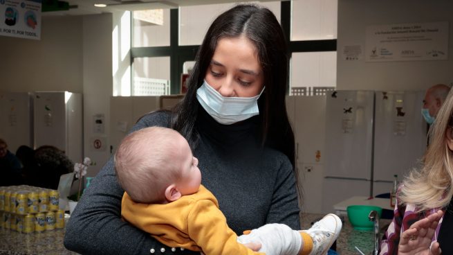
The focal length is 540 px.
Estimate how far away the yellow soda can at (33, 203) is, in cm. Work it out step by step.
Opposite edges: (33, 191), (32, 213)
Actual span ≈ 13.0 cm
Apparent span = √((33 - 32)² + (213 - 191)²) = 22 px
Distance = focal length × actual span / apparent span = 540 × 13.0 / 22 = 319.1 cm
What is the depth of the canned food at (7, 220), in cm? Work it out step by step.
Opposite edges: (7, 212), (6, 229)
Actual span ≈ 10.1 cm
Apparent span = √((7 - 6)² + (229 - 212)²) = 17 px
Distance = focal length × actual span / apparent span = 540 × 10.1 / 17 = 320.8 cm
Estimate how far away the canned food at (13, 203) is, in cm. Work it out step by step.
Opposite edges: (13, 191), (12, 212)
Actual span ≈ 12.5 cm
Apparent span = √((13 - 12)² + (212 - 191)²) = 21 px
Distance = focal length × actual span / apparent span = 540 × 12.5 / 21 = 321.4 cm
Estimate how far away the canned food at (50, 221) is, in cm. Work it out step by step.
Opposite edges: (50, 211), (50, 230)
Actual span ≈ 11.4 cm
Apparent span = 230 - 211 = 19 px
Distance = focal length × actual span / apparent span = 540 × 11.4 / 19 = 324.0 cm
